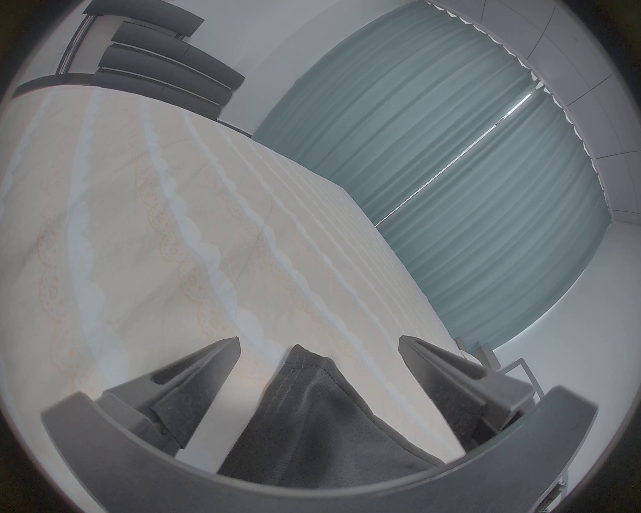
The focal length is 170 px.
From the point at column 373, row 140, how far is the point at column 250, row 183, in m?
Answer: Approximately 1.45 meters
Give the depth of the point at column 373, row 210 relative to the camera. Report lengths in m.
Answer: Approximately 1.38 meters
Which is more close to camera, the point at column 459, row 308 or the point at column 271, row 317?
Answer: The point at column 271, row 317
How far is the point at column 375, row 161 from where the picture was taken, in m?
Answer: Approximately 1.29 meters
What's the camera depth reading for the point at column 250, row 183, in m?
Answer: Approximately 0.22 meters
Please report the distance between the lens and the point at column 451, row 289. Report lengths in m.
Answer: Approximately 1.24 meters
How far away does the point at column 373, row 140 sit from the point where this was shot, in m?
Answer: Approximately 1.25 meters
